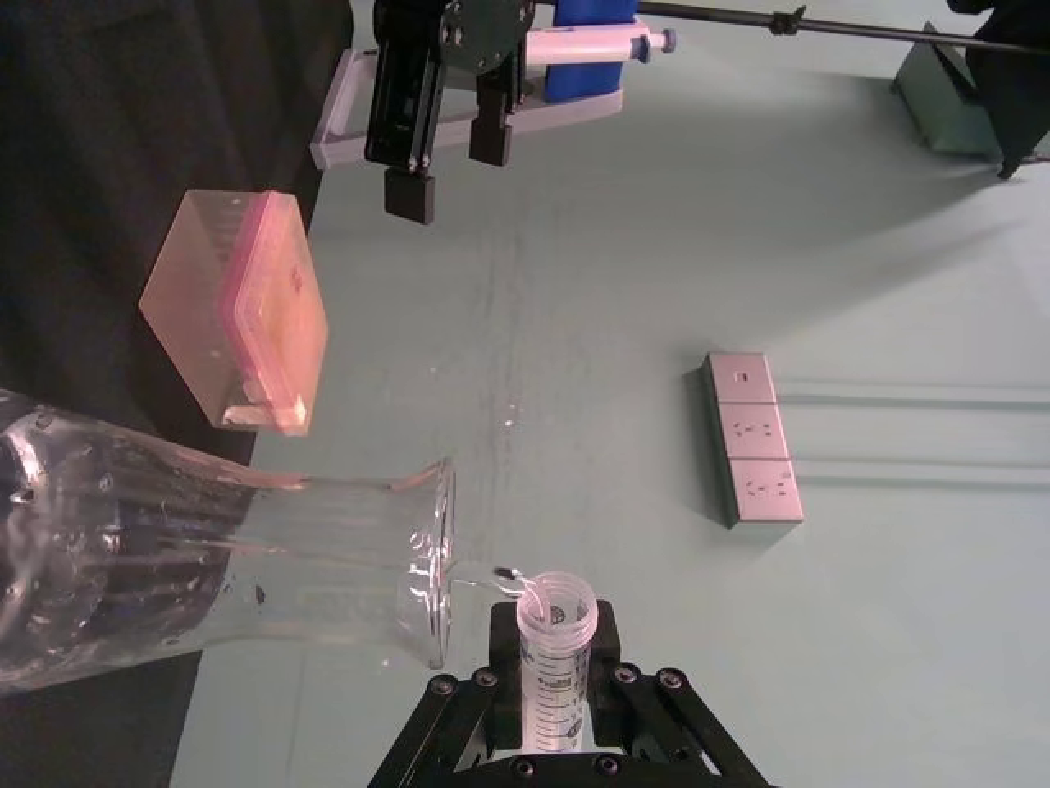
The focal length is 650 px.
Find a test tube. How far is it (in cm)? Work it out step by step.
Position in the image: (555, 632)
Edges: (520, 661), (588, 661)
Span in the image = 588 - 520 = 68 px
Actual span ≈ 1.5 cm
Depth = focal length × actual span / span in the image = 650 × 1.5 / 68 = 14.3 cm
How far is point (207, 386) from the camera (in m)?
0.34
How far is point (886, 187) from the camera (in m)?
1.18
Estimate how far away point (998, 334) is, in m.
1.01
